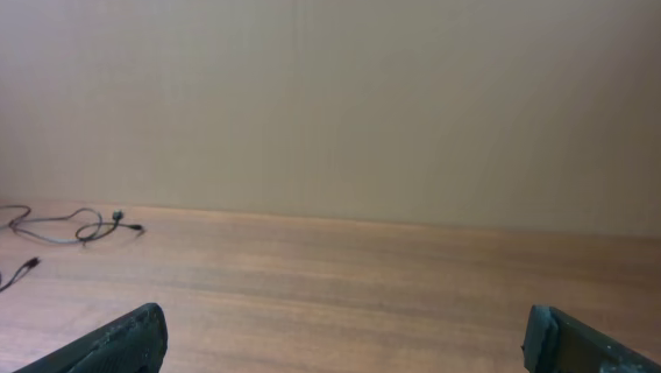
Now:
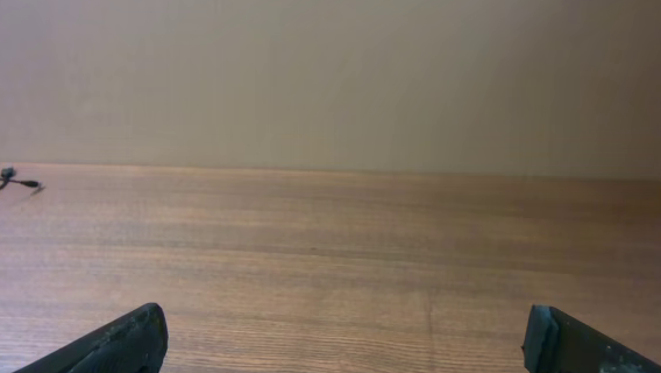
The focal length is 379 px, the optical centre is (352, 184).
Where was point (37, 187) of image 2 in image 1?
[140, 230]
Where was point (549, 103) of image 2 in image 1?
[622, 162]
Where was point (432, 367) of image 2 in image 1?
out of view
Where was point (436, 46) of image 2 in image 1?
[502, 107]
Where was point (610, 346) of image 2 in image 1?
on the gripper
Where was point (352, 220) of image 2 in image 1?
[417, 277]
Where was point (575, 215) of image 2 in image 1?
[655, 282]
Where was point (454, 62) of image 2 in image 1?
[520, 122]
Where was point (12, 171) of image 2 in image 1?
[120, 214]
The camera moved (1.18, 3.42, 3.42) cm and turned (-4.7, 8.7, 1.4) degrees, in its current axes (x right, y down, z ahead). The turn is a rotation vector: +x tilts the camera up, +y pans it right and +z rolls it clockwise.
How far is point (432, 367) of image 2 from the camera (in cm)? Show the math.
Same point in image 1: out of view, so can't triangulate
Depth by eye ~ 29.7 cm
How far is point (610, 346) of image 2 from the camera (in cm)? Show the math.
Same point in image 1: it moves with the camera, so can't triangulate
Depth by eye ~ 7.0 cm
